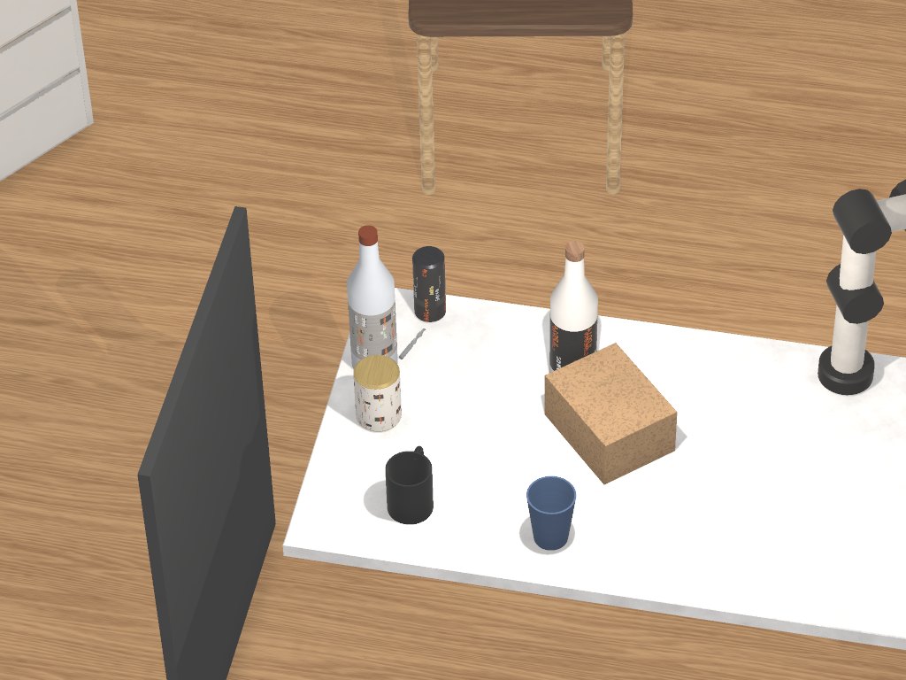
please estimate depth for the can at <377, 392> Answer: I'd estimate 4.81 m.
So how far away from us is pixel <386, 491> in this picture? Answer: I'd estimate 4.79 m.
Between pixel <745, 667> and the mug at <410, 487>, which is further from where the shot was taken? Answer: Pixel <745, 667>.
